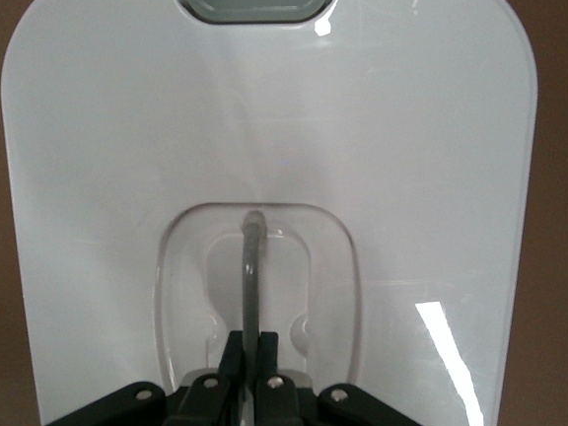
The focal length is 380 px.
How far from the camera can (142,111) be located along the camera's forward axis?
0.524 ft

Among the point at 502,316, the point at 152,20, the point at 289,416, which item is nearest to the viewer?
the point at 289,416

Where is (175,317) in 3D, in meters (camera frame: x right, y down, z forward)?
(-0.051, 0.049, 0.177)

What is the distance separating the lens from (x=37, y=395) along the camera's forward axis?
0.607 feet

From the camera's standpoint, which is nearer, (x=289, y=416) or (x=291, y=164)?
(x=289, y=416)

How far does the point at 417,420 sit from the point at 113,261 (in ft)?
0.528

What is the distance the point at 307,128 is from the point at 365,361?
0.109 m

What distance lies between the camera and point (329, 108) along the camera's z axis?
156 millimetres

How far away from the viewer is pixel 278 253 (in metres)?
0.170

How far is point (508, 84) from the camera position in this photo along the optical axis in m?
0.152

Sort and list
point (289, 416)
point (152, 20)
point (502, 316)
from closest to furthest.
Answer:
point (289, 416) → point (152, 20) → point (502, 316)

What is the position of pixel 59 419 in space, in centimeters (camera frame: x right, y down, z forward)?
(-5.9, 5.4, 9.7)

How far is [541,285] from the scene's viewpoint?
15.04 inches

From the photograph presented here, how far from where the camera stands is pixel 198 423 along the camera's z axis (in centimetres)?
9.0

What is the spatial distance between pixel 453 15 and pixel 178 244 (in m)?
0.145

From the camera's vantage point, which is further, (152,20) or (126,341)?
(126,341)

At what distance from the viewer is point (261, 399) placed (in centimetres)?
10.8

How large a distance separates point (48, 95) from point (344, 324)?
162 mm

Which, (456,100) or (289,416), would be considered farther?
(456,100)

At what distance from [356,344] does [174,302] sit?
3.41 inches

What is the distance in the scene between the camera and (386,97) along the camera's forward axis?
0.153 m

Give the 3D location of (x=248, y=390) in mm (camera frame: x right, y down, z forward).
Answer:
(-13, 65, 139)
